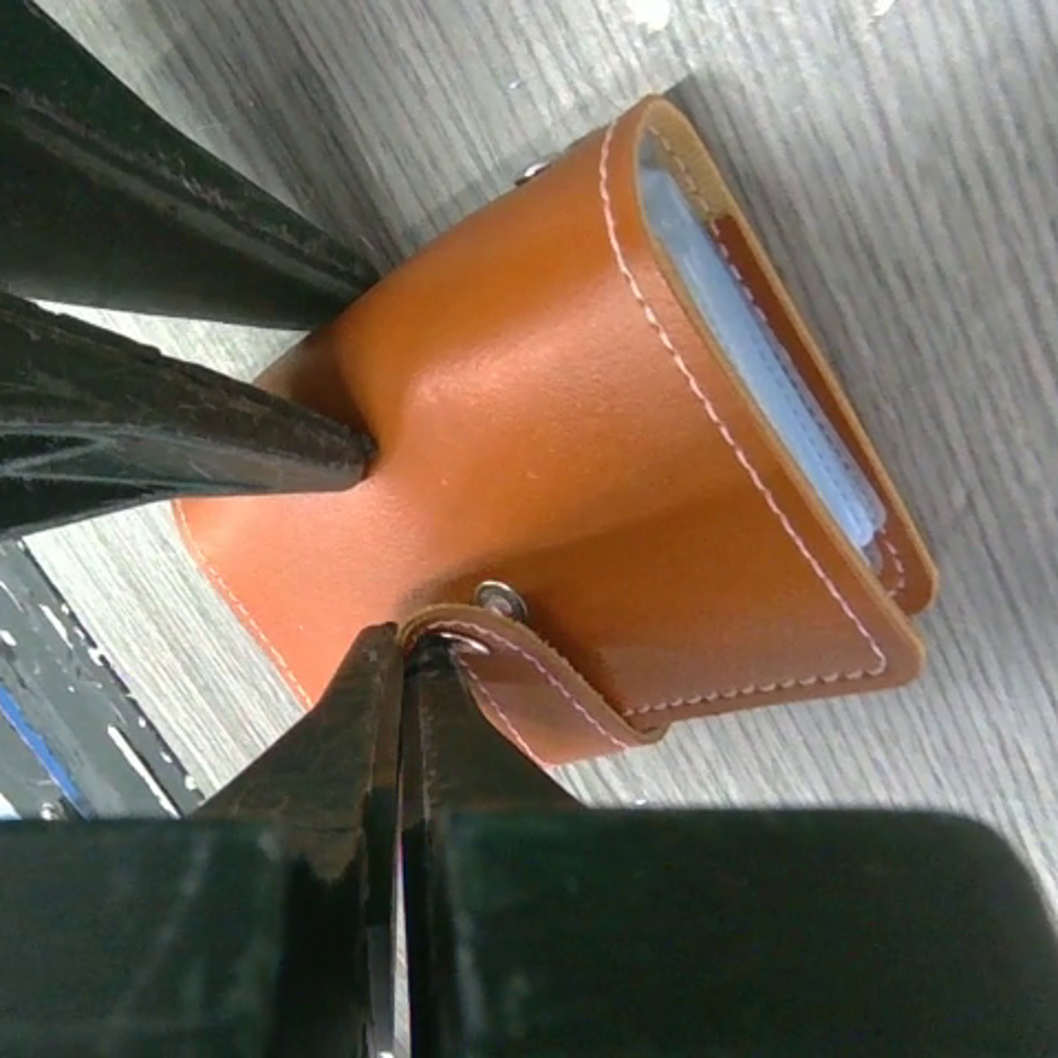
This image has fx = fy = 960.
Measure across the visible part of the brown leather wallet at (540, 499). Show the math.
True size ~ 7.1 cm
Opposite edges: (399, 270), (676, 720)
Size in pixels = sqrt((676 - 399)**2 + (720 - 270)**2) = 528 px
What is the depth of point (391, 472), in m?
0.136
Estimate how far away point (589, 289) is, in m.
0.104
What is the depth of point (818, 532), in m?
0.103
